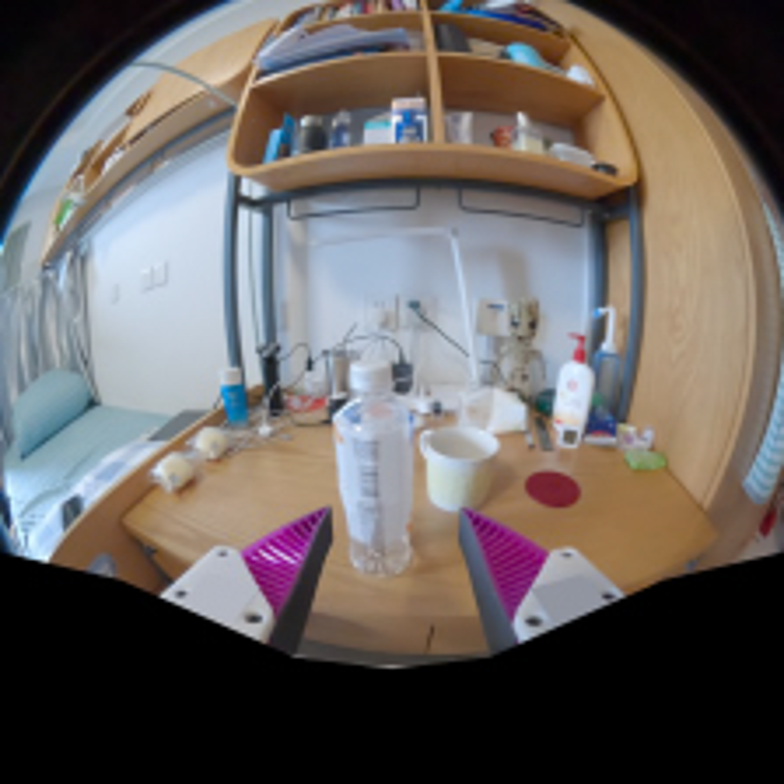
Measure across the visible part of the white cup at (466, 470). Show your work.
Actual size ≈ 7.7 cm
Edge pixels: (428, 470), (495, 470)
Size in the image = 495 − 428 = 67 px
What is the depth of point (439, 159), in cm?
40.8
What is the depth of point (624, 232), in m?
0.46
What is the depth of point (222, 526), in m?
0.31
